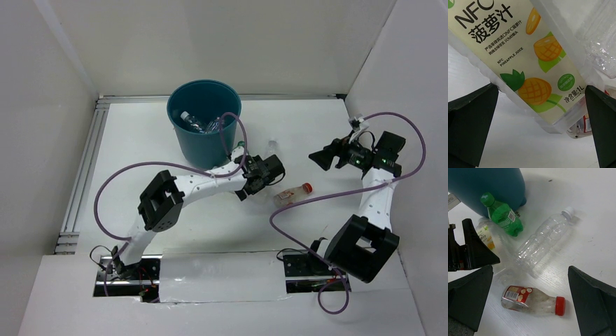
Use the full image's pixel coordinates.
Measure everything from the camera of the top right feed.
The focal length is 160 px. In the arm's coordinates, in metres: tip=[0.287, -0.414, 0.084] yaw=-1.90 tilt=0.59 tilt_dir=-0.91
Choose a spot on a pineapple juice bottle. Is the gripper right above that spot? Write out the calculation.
Pineapple juice bottle: at (518, 52)
Where the gripper would land: (540, 88)
Offset right in the picture ~ -0.020 m
Offset up in the picture ~ 0.040 m
Picture right, in the arm's axes = (cos(yaw), sin(yaw)) = (cos(-1.90), sin(-1.90)) = (-0.323, -0.946)
Picture up, in the arm's axes = (-sin(yaw), cos(yaw)) = (0.946, -0.323)
Move = offset right * picture right + offset up * picture up = -0.020 * (-0.323, -0.946) + 0.040 * (0.946, -0.323) = (0.044, 0.006) m
New position = tip + move = (0.287, -0.414) + (0.044, 0.006) = (0.331, -0.408) m
Length of the move = sqrt(0.044**2 + 0.006**2) = 0.044 m
Lined up (within 0.02 m)? 0.044 >= 0.02, so no
